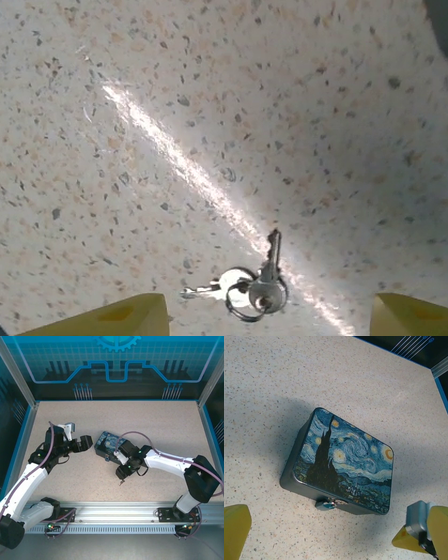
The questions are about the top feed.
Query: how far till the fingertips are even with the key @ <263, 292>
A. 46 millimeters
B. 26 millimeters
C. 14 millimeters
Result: A
